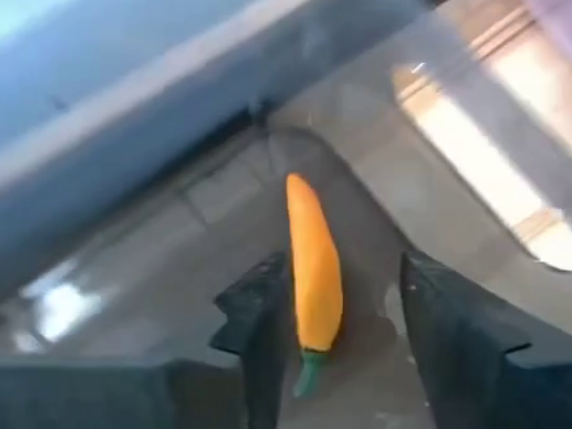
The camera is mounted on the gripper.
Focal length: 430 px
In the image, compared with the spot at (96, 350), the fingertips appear higher.
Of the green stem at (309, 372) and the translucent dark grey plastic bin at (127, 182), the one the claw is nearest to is the green stem.
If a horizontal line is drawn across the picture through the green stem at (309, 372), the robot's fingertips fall above it.
